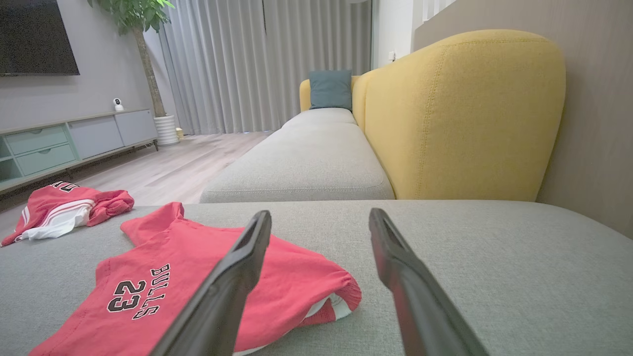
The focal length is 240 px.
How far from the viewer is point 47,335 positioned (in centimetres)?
22.4

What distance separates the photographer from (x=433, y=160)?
54.4cm

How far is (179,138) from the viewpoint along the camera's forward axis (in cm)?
340.6

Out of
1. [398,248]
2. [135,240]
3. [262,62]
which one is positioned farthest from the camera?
[262,62]

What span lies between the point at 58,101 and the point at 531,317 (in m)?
3.331

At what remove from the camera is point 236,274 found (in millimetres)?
77

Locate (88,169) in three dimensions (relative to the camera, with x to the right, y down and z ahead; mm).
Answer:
(-2258, -282, 2341)

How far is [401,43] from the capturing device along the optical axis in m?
1.797

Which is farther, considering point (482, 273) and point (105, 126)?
point (105, 126)

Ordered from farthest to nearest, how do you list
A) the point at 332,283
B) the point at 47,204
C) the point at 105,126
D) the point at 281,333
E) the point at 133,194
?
the point at 105,126
the point at 133,194
the point at 47,204
the point at 332,283
the point at 281,333

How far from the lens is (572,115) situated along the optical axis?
0.477 m

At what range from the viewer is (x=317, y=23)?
3210 millimetres

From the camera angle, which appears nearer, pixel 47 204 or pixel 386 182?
pixel 47 204

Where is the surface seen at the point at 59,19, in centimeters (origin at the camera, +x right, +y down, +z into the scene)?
(-228.2, -158.5, 198.5)

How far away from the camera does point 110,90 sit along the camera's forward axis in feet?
8.616

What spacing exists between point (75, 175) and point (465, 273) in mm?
3072

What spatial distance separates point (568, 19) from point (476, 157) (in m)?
0.348

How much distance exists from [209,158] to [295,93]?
1.779m

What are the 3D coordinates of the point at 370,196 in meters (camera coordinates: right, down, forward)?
(0.141, -0.003, 0.641)

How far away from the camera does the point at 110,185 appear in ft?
6.075

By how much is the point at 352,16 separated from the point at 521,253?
377.9 centimetres

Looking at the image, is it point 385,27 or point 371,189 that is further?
point 385,27

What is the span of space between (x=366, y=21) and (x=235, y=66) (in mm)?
1912
